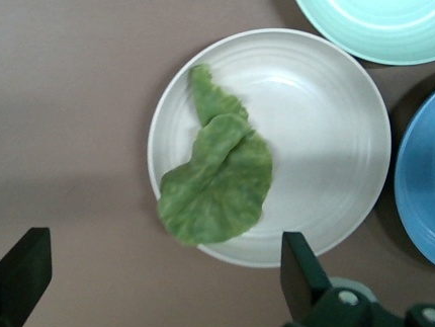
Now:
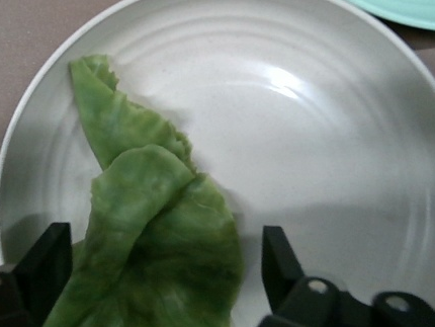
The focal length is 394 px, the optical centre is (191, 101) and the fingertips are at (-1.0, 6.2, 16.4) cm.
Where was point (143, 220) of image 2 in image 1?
[226, 152]
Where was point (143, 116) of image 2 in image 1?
[229, 98]
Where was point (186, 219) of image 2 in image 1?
[246, 152]
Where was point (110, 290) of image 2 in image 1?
[205, 187]
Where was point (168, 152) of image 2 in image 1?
[239, 117]
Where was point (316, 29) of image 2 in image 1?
[319, 57]
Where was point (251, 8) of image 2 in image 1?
[287, 44]
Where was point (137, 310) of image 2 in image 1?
[215, 200]
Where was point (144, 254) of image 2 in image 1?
[222, 170]
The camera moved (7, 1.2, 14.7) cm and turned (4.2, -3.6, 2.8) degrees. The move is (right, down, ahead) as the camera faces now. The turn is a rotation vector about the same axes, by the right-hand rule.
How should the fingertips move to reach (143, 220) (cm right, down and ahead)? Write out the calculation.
Same point in image 1: (226, 152)
Lens distortion: small
Without the rotation = (226, 152) rotated by (-4.2, 3.6, -2.8) degrees = (255, 180)
Disparity in x = 255 - 143 = 112 px
Pixels from centre = 255 - 191 = 64 px
Depth = (focal length * move right - pixels from centre * move ahead) / disparity = (394 * 7 - 64 * 14.7) / 112 = (2758 - 940.8) / 112 = 1817.2 / 112 = 16.2 cm
Right of the camera = (x - centre x) * depth / focal length = (143 - 191) * 16.2 / 394 = -2.0 cm
Down from the camera = (y - centre y) * depth / focal length = (220 - 101) * 16.2 / 394 = 4.9 cm
From the fingertips = (right, down, depth) - fingertips = (-2.0, 4.9, 16.2) - (-1.0, 6.2, 16.4) = (-1.0, -1.3, -0.2) cm
If I closed now, would that point be between the fingertips? maybe
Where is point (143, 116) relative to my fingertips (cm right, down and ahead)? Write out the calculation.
Same point in image 1: (229, 98)
Lens distortion: small
Without the rotation = (229, 98) rotated by (-4.2, 3.6, -2.8) degrees = (255, 125)
Disparity in x = 255 - 143 = 112 px
Pixels from centre = 255 - 191 = 64 px
Depth = (focal length * move right - pixels from centre * move ahead) / disparity = (394 * 7 - 64 * 14.7) / 112 = (2758 - 940.8) / 112 = 1817.2 / 112 = 16.2 cm
Right of the camera = (x - centre x) * depth / focal length = (143 - 191) * 16.2 / 394 = -2.0 cm
Down from the camera = (y - centre y) * depth / focal length = (116 - 101) * 16.2 / 394 = 0.6 cm
From the fingertips = (right, down, depth) - fingertips = (-2.0, 0.6, 16.2) - (-1.0, 6.2, 16.4) = (-1.0, -5.6, -0.2) cm
If I closed now, would that point be between the fingertips? no
